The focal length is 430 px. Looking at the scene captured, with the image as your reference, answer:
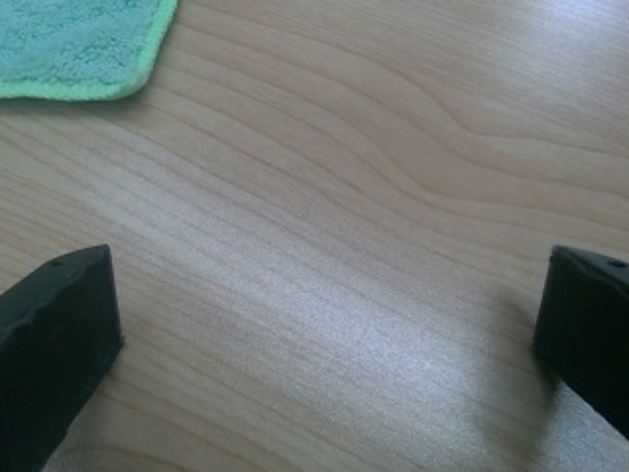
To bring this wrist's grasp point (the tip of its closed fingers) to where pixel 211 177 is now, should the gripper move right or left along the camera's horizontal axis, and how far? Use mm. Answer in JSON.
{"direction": "left", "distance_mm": 30}

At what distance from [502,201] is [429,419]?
0.060 metres

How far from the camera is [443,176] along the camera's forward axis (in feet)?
0.389

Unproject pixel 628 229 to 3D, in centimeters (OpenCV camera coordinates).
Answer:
(8.1, -0.2, 11.5)

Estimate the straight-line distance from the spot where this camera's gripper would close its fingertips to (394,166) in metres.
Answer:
0.033

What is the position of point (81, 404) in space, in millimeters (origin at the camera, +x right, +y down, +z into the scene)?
(-39, 28, 69)

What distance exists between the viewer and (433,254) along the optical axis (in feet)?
0.355

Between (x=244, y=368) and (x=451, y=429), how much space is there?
0.045 metres

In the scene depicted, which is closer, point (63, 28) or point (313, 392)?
point (313, 392)

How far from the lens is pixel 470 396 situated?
94mm

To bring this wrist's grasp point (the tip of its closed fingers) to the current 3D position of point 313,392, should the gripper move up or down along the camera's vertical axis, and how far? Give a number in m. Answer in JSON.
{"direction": "down", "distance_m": 0.027}

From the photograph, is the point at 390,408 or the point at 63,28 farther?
the point at 63,28

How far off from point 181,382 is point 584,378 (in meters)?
0.078

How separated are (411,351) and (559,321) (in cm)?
3.0

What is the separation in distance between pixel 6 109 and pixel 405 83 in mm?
121

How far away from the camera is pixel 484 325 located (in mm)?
101

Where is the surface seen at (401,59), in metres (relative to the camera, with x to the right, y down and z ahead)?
(0.028, -0.056, 0.138)

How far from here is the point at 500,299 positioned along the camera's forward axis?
0.104 metres

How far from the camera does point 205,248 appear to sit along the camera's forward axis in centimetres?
10.5

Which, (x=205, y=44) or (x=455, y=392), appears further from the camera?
(x=205, y=44)

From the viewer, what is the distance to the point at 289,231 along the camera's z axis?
4.27 inches

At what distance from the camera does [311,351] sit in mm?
96

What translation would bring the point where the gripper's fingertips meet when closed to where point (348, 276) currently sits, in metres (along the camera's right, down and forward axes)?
(0.006, 0.003, -0.009)

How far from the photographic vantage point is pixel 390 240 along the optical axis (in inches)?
4.29

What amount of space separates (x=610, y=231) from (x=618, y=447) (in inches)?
2.05
